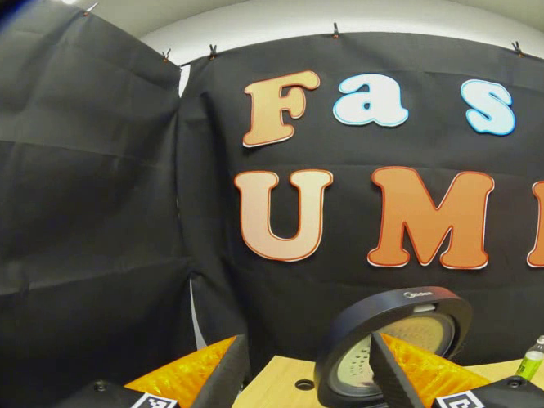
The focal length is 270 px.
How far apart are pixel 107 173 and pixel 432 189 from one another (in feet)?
3.108

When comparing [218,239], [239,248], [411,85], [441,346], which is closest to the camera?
[441,346]

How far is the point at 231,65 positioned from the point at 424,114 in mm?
796

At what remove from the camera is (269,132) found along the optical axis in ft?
2.778

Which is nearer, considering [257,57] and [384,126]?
[384,126]

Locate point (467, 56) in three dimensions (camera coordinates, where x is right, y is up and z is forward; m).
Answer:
(0.662, 0.640, 0.593)

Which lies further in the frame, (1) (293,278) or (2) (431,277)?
(1) (293,278)

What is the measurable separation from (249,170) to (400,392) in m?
0.829

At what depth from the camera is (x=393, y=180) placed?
660 mm

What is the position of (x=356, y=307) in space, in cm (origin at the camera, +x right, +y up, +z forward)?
(9.2, -13.1, 25.9)

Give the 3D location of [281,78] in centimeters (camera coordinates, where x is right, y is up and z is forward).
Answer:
(2.1, 52.8, 86.1)

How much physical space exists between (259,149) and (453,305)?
2.476 ft

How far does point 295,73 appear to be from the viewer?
2.767ft

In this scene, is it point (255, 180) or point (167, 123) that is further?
point (167, 123)

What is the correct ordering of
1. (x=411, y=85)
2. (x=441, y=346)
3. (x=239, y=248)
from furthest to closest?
(x=239, y=248) > (x=411, y=85) > (x=441, y=346)

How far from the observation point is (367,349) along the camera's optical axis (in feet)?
0.862

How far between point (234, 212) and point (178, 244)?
27.3 cm

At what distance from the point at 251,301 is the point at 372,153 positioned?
0.716 metres

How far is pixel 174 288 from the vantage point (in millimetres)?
885

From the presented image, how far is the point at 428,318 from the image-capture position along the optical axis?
253 mm

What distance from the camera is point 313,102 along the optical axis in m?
0.802

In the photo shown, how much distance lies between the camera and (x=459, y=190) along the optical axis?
58.3 centimetres

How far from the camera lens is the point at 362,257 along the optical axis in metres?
0.689
